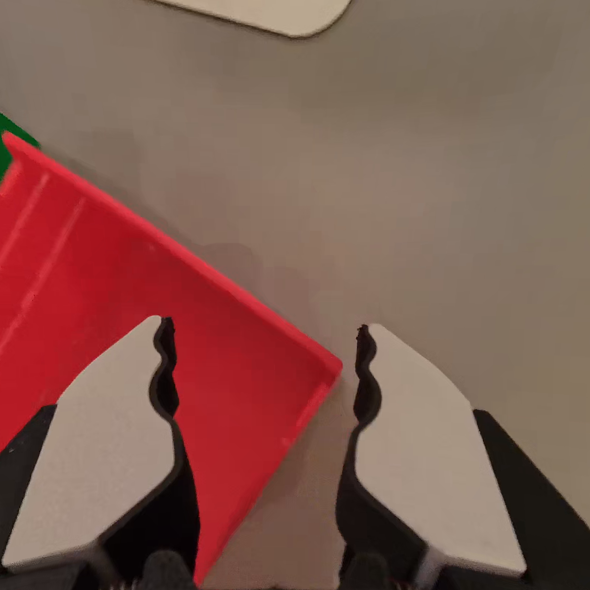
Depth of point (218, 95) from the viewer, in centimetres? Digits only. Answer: 30.5
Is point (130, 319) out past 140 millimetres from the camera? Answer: Yes
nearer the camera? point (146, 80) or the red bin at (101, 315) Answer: red bin at (101, 315)
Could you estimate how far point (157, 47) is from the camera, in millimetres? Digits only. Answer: 329
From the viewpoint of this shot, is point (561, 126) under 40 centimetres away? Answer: Yes
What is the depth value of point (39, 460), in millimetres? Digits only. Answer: 67
